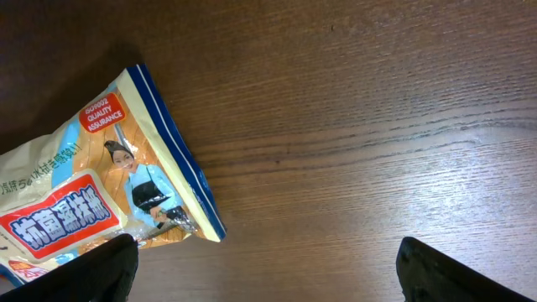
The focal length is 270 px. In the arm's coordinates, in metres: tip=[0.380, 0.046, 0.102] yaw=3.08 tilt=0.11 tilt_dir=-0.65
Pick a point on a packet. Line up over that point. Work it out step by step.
Packet: pixel (101, 180)
Spot straight below the gripper: (281, 143)
Gap right in the picture: about -0.122 m
Gap up in the picture: about -0.021 m
Picture right, in the arm's axes = (cos(yaw), sin(yaw)) = (cos(3.08), sin(3.08)) = (-0.998, 0.062)
Picture up, in the arm's axes = (-sin(yaw), cos(yaw)) = (-0.062, -0.998)
Move = gap right * picture right + gap up * picture up = -0.122 * (-0.998, 0.062) + (-0.021) * (-0.062, -0.998) = (0.123, 0.013) m
Target = tip + move = (0.380, 0.046) + (0.123, 0.013) = (0.503, 0.059) m
Distance to move = sqrt(0.123^2 + 0.013^2) = 0.124 m
Lined up before moving (within 0.02 m)? 0.124 >= 0.02, so no
